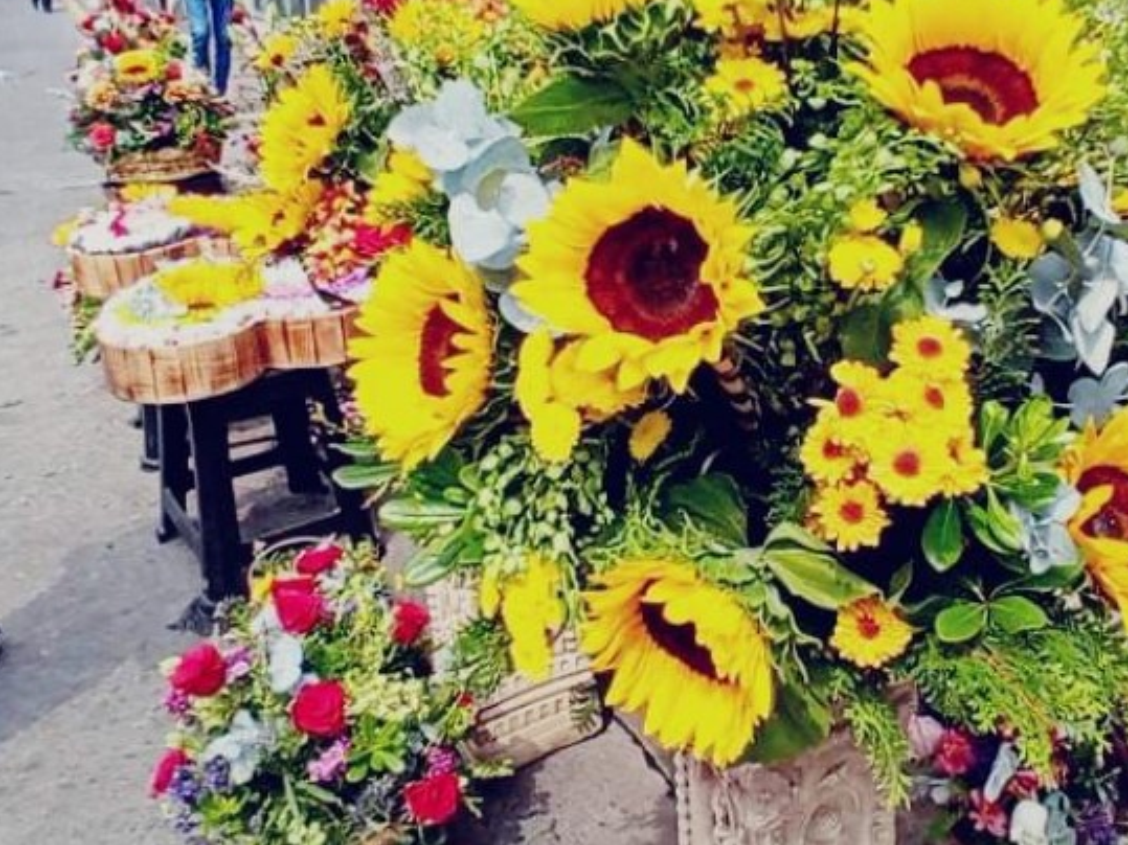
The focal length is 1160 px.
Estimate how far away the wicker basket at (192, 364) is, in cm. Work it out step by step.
Opposite edges: (103, 375), (266, 357)
Physical span ≈ 36.2 cm
Apparent span = sqrt((266 - 103)^2 + (375 - 357)^2) = 164 px
Depth = focal length * physical span / apparent span = 1160 * 36.2 / 164 = 256.0 cm
